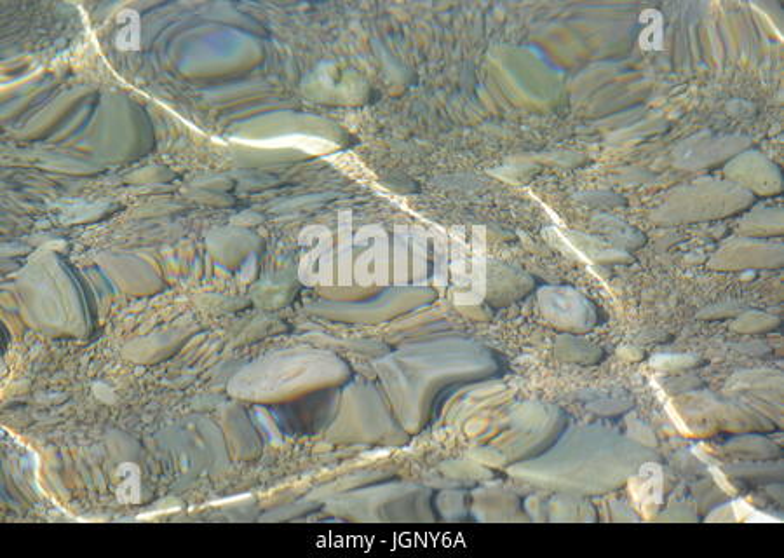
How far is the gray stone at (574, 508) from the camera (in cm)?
170.7
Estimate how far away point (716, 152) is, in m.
1.976
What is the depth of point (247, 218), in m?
1.892
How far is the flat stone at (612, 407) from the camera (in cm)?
176.6
